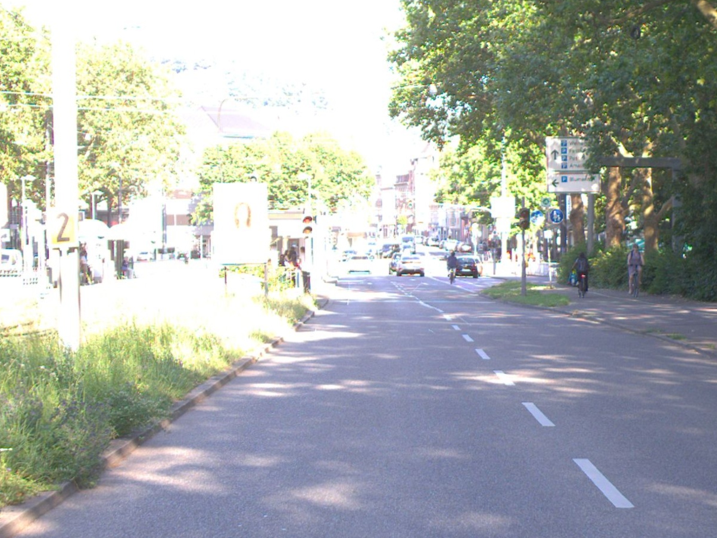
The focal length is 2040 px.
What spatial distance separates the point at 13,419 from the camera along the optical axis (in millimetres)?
12529

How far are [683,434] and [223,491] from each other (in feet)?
18.6

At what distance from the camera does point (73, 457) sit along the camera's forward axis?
13121mm

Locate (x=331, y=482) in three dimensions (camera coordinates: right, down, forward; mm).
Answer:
(-178, 1418, 13666)

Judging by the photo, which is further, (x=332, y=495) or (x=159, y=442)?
(x=159, y=442)

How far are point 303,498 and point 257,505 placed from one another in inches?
21.7

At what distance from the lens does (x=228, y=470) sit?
1446 centimetres

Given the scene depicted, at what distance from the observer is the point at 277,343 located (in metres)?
32.2

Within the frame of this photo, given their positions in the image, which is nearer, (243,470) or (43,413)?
(43,413)

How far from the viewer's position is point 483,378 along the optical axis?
81.9 feet

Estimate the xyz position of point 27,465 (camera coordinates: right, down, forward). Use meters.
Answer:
(-2.00, 1.17, 12.37)

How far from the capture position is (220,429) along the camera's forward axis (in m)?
17.8

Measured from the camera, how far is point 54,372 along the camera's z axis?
15462mm

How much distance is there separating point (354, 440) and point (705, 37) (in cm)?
3491

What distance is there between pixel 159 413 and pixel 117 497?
10.5 ft

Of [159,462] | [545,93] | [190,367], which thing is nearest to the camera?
[159,462]

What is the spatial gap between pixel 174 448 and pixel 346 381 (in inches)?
338

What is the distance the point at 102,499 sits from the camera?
12.6 m

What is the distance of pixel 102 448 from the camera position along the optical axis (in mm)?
13215

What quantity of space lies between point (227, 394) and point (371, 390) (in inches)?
70.3

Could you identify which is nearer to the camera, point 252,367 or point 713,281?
point 252,367

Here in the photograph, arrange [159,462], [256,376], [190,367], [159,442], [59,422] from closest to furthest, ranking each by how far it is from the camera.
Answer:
[59,422] → [159,462] → [159,442] → [190,367] → [256,376]

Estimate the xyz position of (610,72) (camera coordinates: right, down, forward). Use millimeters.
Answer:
(7123, -5515, 57638)
